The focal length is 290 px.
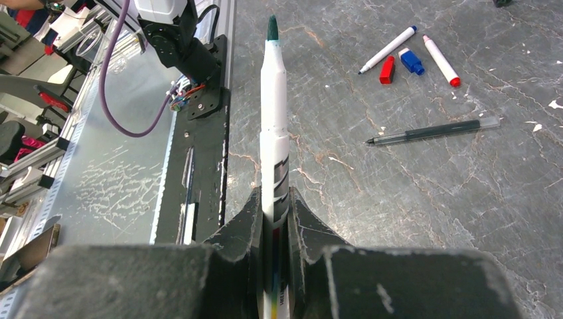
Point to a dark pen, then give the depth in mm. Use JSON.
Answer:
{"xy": [431, 131], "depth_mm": 279}

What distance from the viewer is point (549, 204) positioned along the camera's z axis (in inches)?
8.46

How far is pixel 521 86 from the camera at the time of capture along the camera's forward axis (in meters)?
0.262

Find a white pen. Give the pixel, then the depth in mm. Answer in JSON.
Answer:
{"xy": [273, 113], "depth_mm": 92}

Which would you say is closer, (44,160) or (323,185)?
(323,185)

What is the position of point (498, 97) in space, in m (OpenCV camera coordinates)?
(0.206, -0.059, 0.268)

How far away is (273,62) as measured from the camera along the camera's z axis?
8.7 cm

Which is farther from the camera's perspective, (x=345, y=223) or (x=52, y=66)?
(x=52, y=66)

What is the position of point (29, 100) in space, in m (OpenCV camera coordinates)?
(-2.055, -0.495, 2.333)

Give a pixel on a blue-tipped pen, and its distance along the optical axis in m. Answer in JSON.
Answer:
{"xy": [388, 50], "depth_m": 0.350}

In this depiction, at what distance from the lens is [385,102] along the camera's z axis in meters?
0.326

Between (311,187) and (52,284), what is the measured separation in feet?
0.976

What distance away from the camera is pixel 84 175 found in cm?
60.0

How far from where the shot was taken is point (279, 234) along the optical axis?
10.5 centimetres

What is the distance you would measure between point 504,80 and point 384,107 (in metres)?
0.111

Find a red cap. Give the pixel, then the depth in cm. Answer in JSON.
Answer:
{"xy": [386, 70], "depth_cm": 33.0}

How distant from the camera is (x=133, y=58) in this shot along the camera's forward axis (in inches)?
30.32

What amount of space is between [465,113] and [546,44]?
0.095 m

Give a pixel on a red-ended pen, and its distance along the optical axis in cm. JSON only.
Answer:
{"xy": [440, 60], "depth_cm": 30.6}

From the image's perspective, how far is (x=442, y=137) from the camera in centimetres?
27.7

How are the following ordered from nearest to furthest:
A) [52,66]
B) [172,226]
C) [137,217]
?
1. [172,226]
2. [137,217]
3. [52,66]

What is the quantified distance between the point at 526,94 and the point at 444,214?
134 mm

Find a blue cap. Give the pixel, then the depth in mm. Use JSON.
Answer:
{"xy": [412, 62], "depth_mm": 318}
